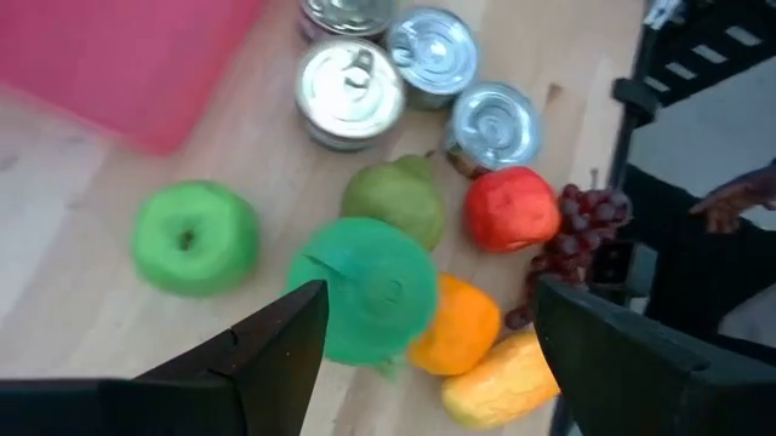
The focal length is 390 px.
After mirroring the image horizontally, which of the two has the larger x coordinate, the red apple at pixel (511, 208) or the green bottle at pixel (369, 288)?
The green bottle

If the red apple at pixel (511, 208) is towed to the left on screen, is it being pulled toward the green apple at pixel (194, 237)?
Yes

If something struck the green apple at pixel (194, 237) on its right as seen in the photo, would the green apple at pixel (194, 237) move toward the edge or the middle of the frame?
The edge

